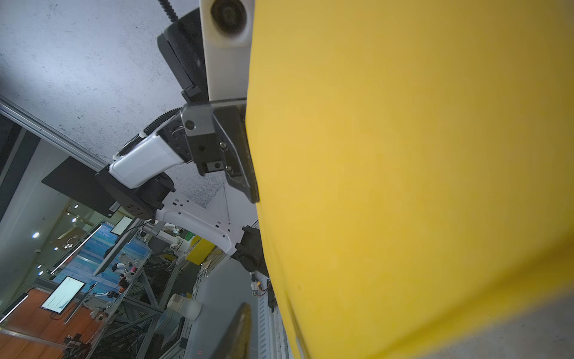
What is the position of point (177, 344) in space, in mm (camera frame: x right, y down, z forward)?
(-377, 505, 710)

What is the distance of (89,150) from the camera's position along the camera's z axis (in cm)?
63.6

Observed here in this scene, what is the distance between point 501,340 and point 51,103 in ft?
3.341

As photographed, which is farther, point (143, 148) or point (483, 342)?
point (143, 148)

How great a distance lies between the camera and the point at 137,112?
0.601 m

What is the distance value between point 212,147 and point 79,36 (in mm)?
637

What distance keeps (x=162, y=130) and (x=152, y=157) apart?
0.229 ft

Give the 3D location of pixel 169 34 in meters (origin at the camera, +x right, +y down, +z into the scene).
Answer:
(-0.110, -0.140, 0.194)

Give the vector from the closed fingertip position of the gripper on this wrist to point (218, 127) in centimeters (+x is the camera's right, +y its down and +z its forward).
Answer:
(-4.6, -9.2, 4.6)

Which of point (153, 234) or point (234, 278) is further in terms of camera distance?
point (153, 234)

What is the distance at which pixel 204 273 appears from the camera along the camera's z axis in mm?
935

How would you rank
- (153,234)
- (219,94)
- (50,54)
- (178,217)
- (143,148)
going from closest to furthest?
(219,94) < (143,148) < (178,217) < (50,54) < (153,234)

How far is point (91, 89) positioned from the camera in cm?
55.9

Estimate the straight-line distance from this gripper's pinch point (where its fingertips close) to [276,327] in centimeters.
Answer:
41.8

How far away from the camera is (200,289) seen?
85.8 centimetres

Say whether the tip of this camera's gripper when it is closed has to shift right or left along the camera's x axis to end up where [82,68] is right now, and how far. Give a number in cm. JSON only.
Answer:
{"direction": "left", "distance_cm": 53.4}

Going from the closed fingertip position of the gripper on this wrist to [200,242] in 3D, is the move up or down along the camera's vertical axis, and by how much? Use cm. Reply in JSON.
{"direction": "down", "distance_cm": 18.6}

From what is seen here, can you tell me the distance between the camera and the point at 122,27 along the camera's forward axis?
50.5cm

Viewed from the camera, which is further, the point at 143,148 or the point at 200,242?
the point at 200,242

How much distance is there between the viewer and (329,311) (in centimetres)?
7.4

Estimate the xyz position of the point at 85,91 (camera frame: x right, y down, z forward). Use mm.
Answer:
(-552, -258, 559)

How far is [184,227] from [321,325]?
0.450 meters

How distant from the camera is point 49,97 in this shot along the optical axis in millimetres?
555

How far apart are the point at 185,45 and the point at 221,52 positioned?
98 mm

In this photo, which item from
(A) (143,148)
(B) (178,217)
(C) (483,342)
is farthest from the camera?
(B) (178,217)

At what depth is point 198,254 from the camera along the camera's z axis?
1.000 metres

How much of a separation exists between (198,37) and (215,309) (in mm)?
721
